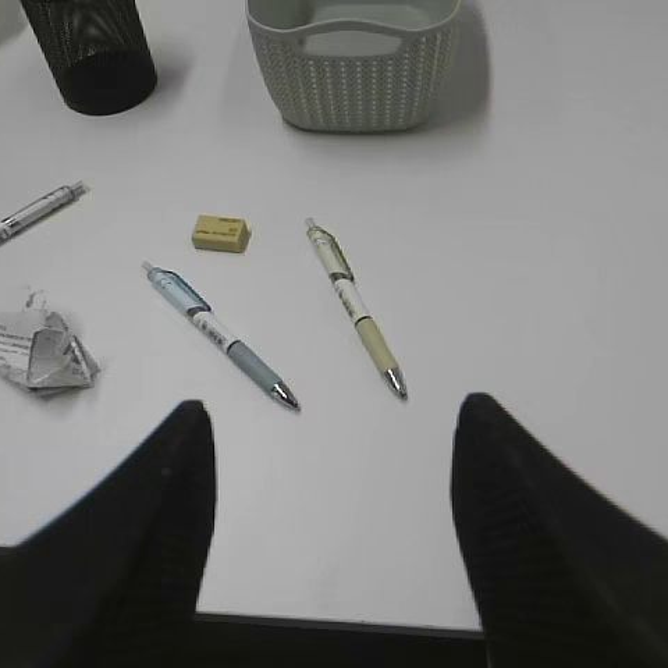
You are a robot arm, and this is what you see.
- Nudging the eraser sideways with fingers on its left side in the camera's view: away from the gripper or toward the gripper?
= toward the gripper
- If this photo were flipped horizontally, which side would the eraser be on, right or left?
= right
